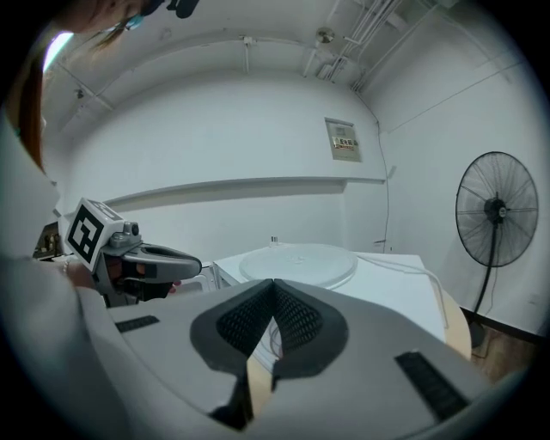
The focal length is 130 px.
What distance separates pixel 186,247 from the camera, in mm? approx. 1170 mm
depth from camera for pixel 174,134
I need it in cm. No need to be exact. approx. 101 cm
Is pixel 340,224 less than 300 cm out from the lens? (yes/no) yes
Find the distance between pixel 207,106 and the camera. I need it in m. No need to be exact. approx. 1.06 m
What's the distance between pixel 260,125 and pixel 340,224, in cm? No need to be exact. approx. 142 cm
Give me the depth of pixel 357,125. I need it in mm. approx. 1363 mm
